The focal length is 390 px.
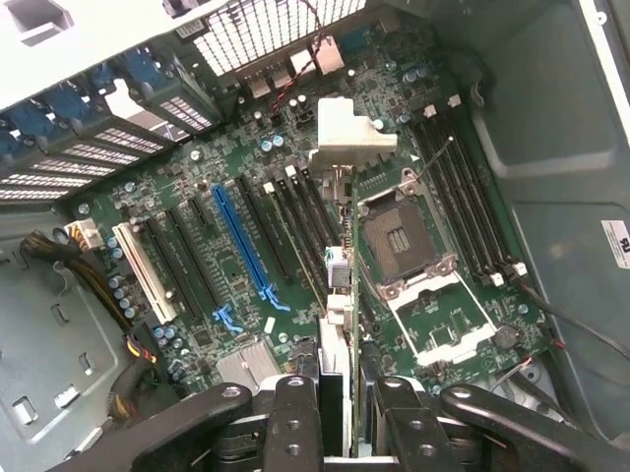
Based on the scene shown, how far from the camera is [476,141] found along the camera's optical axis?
312 mm

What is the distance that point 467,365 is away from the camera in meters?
0.332

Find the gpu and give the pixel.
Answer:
[337, 296]

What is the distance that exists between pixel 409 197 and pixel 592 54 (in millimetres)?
156

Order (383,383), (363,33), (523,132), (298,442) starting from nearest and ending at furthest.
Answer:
(298,442), (383,383), (523,132), (363,33)

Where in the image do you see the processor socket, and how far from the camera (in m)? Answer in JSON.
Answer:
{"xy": [405, 237], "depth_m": 0.317}

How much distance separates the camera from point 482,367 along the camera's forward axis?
0.333 m

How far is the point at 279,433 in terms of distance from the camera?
8.2cm

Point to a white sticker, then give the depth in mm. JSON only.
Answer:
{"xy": [618, 241], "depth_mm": 216}

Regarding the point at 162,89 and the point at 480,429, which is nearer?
the point at 480,429

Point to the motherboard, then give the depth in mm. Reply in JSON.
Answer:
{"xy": [196, 188], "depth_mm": 310}

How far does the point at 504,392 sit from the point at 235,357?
0.245 meters

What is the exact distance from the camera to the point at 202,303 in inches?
12.55

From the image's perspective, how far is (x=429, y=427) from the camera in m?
0.085

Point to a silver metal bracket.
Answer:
(351,133)

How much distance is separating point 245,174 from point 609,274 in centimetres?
25.8

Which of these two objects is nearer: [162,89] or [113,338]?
[162,89]

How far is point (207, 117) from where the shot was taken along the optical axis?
27.4 centimetres

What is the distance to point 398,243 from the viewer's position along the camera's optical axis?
317 mm

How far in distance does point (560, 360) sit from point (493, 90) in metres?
0.237

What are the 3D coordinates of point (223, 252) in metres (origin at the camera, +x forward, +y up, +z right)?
(0.316, -0.009, -0.073)

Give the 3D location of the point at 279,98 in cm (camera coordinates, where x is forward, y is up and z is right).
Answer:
(27.3, 10.1, -2.5)
